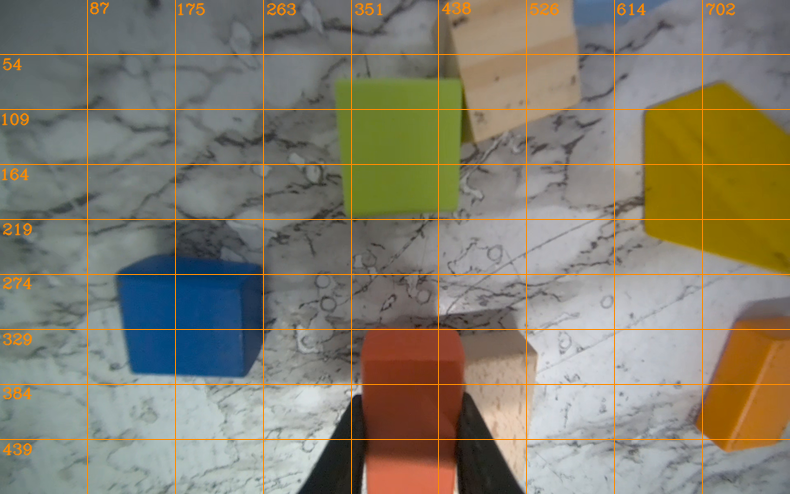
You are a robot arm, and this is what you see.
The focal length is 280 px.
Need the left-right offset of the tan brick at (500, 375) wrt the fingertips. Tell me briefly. It's 3.3 cm right.
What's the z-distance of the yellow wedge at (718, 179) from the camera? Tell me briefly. Looks like 7.7 cm.
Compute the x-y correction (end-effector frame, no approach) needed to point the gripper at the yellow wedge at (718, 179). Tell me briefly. Roughly 8.8 cm right and 7.1 cm up.
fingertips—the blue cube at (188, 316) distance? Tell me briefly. My estimate: 7.0 cm.
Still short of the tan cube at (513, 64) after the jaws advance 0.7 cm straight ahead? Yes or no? yes
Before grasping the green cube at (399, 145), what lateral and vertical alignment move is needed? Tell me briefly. That's 0.1 cm left and 7.9 cm up.
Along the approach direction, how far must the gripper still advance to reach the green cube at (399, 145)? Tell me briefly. The green cube at (399, 145): 1.0 cm.
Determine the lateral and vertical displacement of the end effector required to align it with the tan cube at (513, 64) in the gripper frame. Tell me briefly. Roughly 2.7 cm right and 9.6 cm up.
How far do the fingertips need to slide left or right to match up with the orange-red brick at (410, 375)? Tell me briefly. Approximately 0.2 cm right.
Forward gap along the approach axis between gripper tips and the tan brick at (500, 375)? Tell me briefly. Approx. 0.5 cm.
